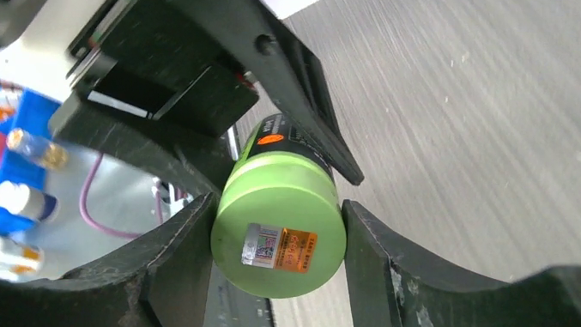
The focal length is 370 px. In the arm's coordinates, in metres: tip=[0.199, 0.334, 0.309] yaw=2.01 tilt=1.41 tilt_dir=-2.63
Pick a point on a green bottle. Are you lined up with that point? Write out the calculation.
Green bottle: at (279, 233)
Going straight down, the gripper lands at: (277, 205)
Gap right in the picture ≈ 0.006 m
Gap up in the picture ≈ -0.016 m
Picture right, in the arm's axes = (cos(yaw), sin(yaw)) = (cos(2.01), sin(2.01)) = (-0.425, 0.905)
Picture up, in the arm's axes = (-sin(yaw), cos(yaw)) = (-0.905, -0.425)
Move = gap right · picture right + gap up · picture up = 0.006 · (-0.425, 0.905) + (-0.016) · (-0.905, -0.425) = (0.012, 0.012) m
Target = tip + move = (0.199, 0.334) + (0.012, 0.012) = (0.211, 0.346) m
Distance to move = √(0.012² + 0.012²) = 0.017 m
Lined up (within 0.02 m)? 0.017 < 0.02, so yes
